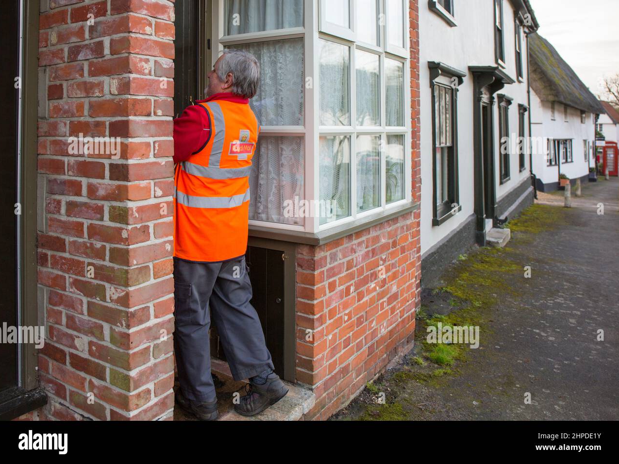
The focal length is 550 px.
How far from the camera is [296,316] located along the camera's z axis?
3.78m

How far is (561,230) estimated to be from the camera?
1343 cm

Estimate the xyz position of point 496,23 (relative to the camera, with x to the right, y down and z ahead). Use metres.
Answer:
(4.60, -5.14, 13.62)

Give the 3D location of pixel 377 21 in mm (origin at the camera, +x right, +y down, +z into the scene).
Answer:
(559, -1724, 4527)

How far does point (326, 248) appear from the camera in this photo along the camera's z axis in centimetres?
376

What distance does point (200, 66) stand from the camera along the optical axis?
12.7ft

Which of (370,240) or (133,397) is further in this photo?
(370,240)

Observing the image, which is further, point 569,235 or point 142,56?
point 569,235

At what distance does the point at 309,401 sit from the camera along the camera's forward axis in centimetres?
363

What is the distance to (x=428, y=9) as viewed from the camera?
7953mm

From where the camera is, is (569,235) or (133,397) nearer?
(133,397)

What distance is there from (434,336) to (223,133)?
369 centimetres

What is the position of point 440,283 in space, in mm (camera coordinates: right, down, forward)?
(1896, 748, 8015)

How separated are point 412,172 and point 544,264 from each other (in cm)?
527

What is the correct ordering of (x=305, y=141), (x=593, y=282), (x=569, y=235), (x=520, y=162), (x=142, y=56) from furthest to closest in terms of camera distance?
1. (x=520, y=162)
2. (x=569, y=235)
3. (x=593, y=282)
4. (x=305, y=141)
5. (x=142, y=56)

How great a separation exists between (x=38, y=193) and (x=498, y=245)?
9.72 metres

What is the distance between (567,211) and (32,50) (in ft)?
55.7

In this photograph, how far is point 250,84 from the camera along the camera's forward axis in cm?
315

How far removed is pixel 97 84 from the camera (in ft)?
8.54

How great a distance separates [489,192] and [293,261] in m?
9.62

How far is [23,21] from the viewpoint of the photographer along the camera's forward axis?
8.93 feet

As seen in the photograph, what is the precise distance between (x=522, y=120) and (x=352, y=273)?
1589cm

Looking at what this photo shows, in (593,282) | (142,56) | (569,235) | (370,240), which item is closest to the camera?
(142,56)
